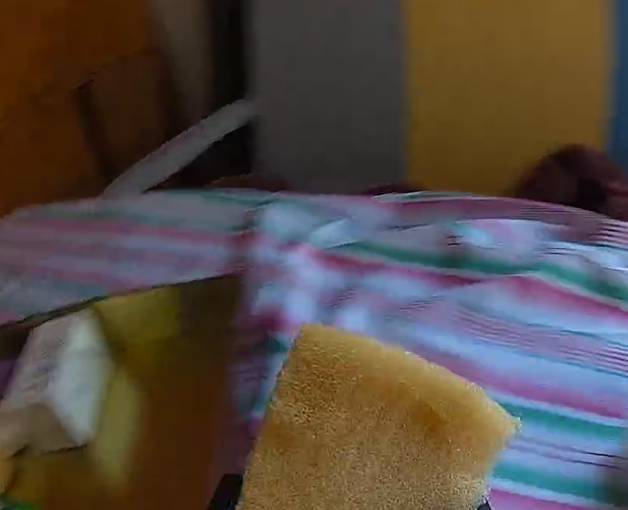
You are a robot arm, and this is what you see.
From where this photo was taken, how far away is the spot at pixel x=217, y=94, in centimeters? Number only.
117.3
Distance from the spot at pixel x=217, y=94 to the spot at pixel x=464, y=314, in centimeters? Number only.
102.3
Is the spot at pixel x=142, y=406 more in the foreground than the spot at pixel x=231, y=175? (yes/no)
yes
Looking at this photo, what's the depth of the spot at pixel x=464, y=314, in centimeters? Number only.
33.9
the depth at the spot at pixel x=452, y=464, in centimeters? Number only.
8.7
Let me know the depth of the spot at pixel x=535, y=46. Measure in centimeters. Number only.
73.7
Camera-to-spot at pixel x=344, y=208 range, in centimeters? Number only.
53.2
